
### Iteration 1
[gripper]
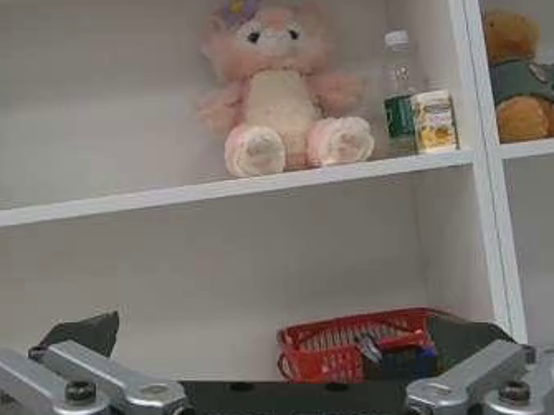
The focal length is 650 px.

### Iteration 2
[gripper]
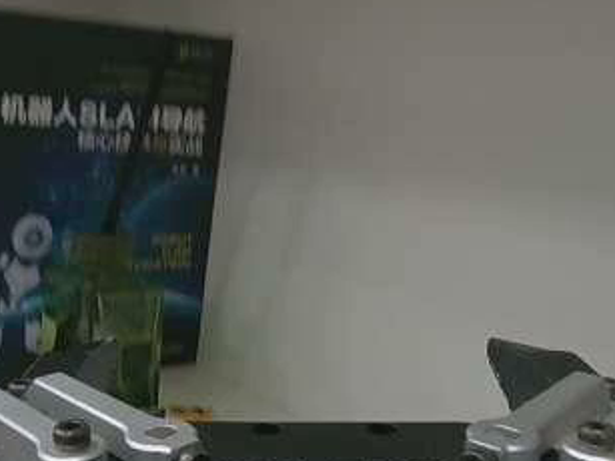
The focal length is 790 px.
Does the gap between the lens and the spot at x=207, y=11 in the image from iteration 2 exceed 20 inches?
Yep.

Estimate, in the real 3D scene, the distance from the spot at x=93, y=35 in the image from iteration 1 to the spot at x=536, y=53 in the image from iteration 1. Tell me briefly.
About 28.6 inches.

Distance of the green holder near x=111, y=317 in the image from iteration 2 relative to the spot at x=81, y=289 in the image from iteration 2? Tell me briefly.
Just about 1.1 inches.

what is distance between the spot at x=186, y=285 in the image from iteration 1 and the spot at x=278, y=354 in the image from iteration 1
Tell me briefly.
About 7.2 inches, straight-line.

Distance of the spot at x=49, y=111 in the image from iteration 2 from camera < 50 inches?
Yep.

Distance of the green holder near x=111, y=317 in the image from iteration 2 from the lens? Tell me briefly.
19.0 inches from the camera.

